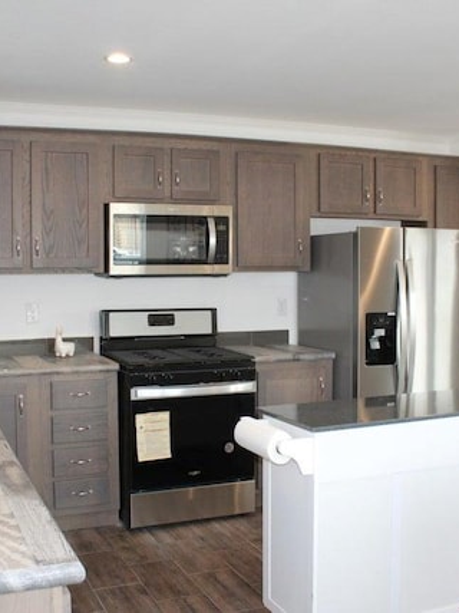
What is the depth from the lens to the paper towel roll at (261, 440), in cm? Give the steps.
Edge pixels: (234, 427), (289, 458)
Real size across the view ≈ 21.6 cm
Apparent size = √((289 - 234)² + (458 - 427)²) = 63 px
Focal length ≈ 770 px
Depth = focal length × real size / apparent size = 770 × 21.6 / 63 = 264.0 cm
